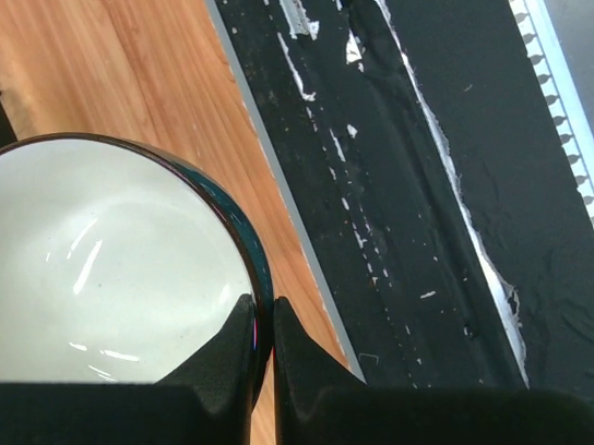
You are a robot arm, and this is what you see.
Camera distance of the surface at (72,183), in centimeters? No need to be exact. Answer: 15 cm.
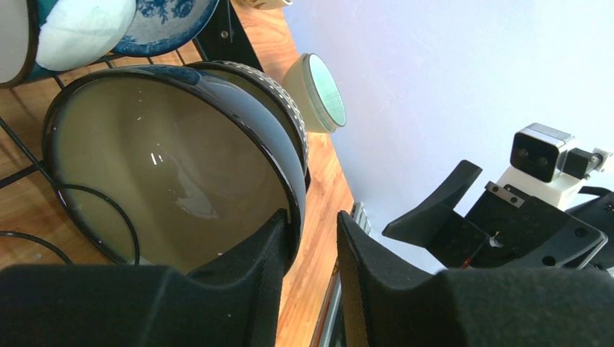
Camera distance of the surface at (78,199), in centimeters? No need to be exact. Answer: 16 cm.
